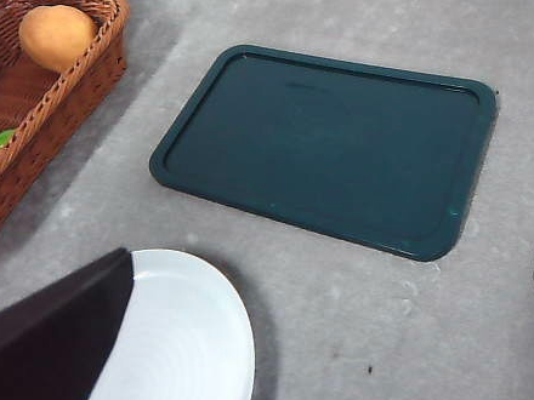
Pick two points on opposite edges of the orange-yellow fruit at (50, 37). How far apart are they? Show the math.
True span ≈ 6.3 cm
Edges: (32, 58), (76, 9)
Span in pixels = √((76 - 32)² + (58 - 9)²) = 66 px
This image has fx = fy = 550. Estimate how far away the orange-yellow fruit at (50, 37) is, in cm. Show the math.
Depth = focal length · true span / span in pixels = 550 · 6.3 / 66 = 52.5 cm
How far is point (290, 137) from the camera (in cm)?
45.7
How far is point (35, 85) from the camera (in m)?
0.561
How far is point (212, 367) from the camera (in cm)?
35.5
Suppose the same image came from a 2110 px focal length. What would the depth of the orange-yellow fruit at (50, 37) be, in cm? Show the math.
Depth = focal length · true span / span in pixels = 2110 · 6.3 / 66 = 201.4 cm
